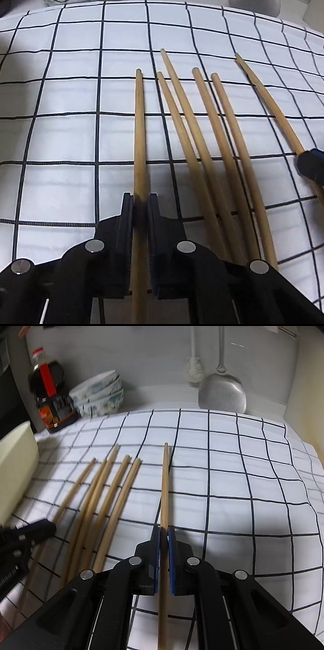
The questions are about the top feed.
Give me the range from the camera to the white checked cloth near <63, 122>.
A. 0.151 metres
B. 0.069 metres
A. 0.151 metres
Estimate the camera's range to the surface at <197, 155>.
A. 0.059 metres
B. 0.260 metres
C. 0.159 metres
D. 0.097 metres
C. 0.159 metres
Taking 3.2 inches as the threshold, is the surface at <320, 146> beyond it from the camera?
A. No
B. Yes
B. Yes
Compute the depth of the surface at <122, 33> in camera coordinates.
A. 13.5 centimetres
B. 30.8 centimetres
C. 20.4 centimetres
C. 20.4 centimetres
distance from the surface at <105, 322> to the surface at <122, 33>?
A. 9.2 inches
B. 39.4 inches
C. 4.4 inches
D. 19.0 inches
A. 9.2 inches
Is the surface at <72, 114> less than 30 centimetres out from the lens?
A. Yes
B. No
A. Yes
